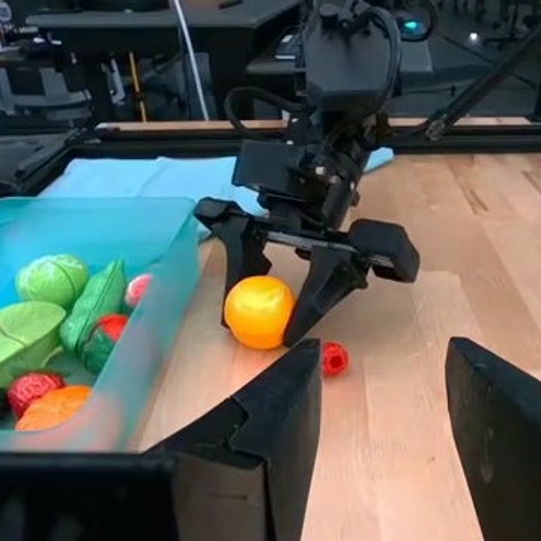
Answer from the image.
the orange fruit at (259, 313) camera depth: 34.2 cm
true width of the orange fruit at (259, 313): 4.8 cm
